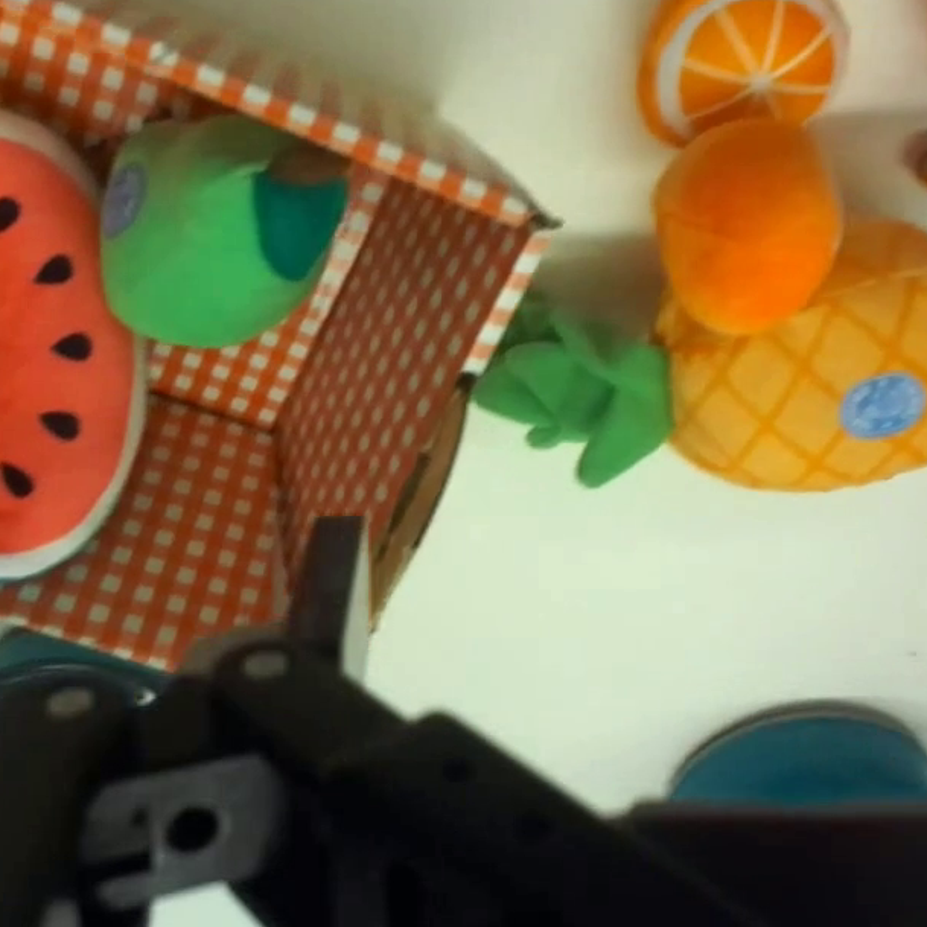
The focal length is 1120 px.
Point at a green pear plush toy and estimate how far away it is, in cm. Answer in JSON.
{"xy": [229, 191], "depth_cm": 28.5}
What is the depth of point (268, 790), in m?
0.109
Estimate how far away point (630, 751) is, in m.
0.528
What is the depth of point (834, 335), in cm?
32.0
